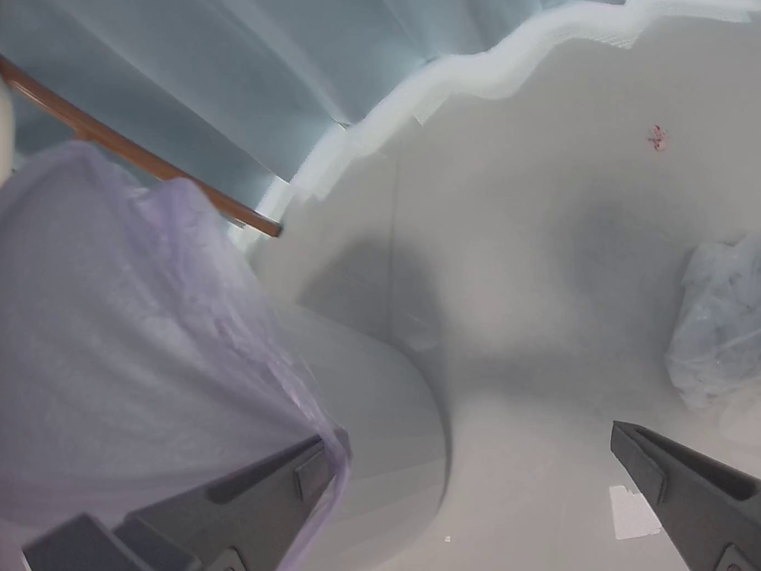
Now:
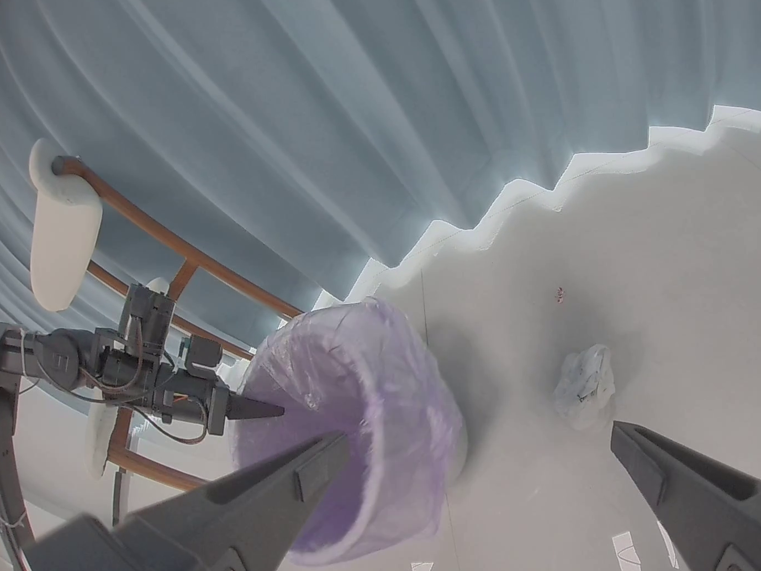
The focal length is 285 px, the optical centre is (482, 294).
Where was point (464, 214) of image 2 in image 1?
[474, 23]
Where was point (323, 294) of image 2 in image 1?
[275, 181]
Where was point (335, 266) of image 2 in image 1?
[283, 135]
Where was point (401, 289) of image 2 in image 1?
[367, 160]
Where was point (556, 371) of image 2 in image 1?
[667, 283]
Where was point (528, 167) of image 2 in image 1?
out of view
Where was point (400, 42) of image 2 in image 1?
out of view
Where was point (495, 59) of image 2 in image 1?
out of view
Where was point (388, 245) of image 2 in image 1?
[349, 84]
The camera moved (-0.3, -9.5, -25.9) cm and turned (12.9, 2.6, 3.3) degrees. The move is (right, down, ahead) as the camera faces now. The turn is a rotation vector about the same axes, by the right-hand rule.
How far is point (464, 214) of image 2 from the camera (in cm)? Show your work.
In image 1: (474, 23)
Lens distortion: too large to triangulate
Depth by eye: about 59.6 cm
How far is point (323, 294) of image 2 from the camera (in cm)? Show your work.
In image 1: (275, 181)
Lens distortion: too large to triangulate
Depth by eye: about 78.2 cm
